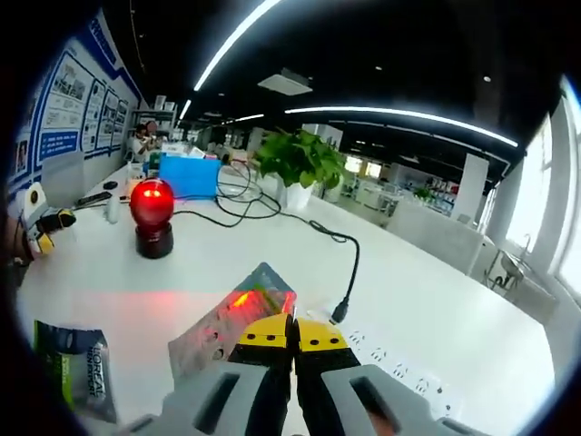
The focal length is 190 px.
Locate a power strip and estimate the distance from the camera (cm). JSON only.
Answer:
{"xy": [398, 365], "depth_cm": 18.1}

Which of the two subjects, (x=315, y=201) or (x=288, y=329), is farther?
(x=315, y=201)

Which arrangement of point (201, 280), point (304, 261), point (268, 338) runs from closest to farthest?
point (268, 338)
point (201, 280)
point (304, 261)

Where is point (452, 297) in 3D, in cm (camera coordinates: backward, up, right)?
(-35.5, -18.8, 38.6)

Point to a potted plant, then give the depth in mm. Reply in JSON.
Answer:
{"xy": [298, 166], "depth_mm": 643}

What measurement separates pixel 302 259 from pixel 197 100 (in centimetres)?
675.2

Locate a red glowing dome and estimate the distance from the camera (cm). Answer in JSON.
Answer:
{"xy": [151, 213], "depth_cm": 24.4}

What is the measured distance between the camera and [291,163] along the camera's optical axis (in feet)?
2.120

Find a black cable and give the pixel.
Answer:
(353, 270)

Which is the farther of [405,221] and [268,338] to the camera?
[405,221]

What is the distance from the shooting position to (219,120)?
5.165m

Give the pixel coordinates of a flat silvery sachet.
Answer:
(229, 320)

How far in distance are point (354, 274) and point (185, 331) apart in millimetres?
226

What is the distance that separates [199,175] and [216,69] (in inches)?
164.75

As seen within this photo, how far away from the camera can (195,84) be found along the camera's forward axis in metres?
3.443

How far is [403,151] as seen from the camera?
4704 mm

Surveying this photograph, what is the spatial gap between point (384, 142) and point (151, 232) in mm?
5810

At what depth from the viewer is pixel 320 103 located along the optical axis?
13.234ft

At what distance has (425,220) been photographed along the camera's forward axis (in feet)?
2.358

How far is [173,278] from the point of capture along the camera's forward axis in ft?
0.814

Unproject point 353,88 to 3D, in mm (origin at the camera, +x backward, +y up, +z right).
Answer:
(-2947, 2612, 998)

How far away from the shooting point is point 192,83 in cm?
338.5

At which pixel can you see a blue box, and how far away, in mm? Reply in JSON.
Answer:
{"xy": [190, 176], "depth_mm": 546}
